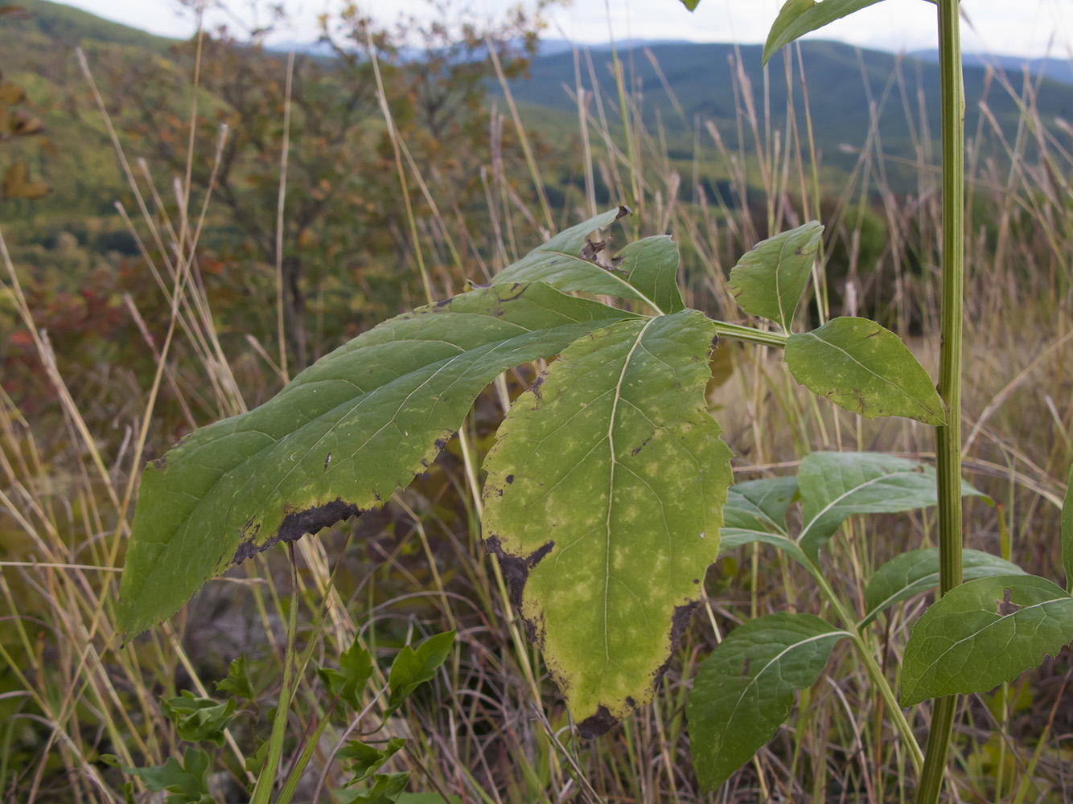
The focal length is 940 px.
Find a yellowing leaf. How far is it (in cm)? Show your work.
Pixel: (612, 510)
Opposite edges: (583, 735), (635, 320)
Apparent size = √((635 - 583)² + (735 - 320)²) = 418 px
Physical size ≈ 10.0 cm
Distance = focal length × physical size / apparent size = 940 × 10.0 / 418 = 22.5 cm
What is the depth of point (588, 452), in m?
0.234
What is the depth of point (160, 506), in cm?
26.1
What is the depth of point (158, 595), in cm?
25.3
